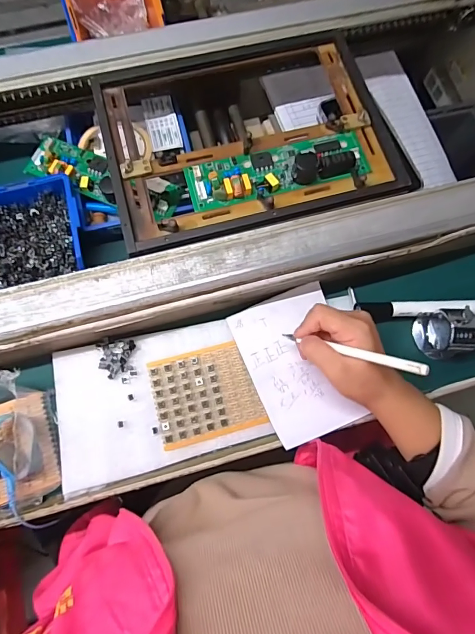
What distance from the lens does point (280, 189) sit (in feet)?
1.32

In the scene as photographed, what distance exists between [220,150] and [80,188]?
0.589ft

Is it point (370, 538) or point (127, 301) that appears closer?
point (370, 538)

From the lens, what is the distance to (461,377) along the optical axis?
429 millimetres

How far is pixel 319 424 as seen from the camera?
1.259 feet

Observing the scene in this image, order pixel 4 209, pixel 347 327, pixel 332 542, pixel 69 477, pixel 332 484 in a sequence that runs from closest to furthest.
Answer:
pixel 332 542 < pixel 332 484 < pixel 347 327 < pixel 69 477 < pixel 4 209

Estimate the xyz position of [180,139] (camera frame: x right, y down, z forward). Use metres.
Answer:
(-0.074, -0.231, 0.496)

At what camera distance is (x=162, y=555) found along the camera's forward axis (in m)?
0.27

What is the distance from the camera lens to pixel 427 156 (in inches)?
20.95

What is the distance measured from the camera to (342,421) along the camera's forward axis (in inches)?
15.07

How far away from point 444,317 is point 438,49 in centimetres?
119.9

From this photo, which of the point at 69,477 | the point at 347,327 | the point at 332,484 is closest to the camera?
the point at 332,484

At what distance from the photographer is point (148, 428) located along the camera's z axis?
1.264 ft

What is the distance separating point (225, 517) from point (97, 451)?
13.7 cm

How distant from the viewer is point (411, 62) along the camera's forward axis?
1.25 meters

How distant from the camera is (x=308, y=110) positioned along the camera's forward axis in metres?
0.54

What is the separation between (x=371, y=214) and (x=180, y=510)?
337 mm

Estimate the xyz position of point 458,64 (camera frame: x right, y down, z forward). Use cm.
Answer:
(66.1, -75.7, 113.7)

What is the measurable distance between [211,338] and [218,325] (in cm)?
1.5

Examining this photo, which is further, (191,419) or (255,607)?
(191,419)

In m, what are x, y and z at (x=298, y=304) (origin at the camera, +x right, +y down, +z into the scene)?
(0.064, -0.014, 0.412)

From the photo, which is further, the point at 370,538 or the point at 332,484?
the point at 332,484

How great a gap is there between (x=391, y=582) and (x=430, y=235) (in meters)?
0.30
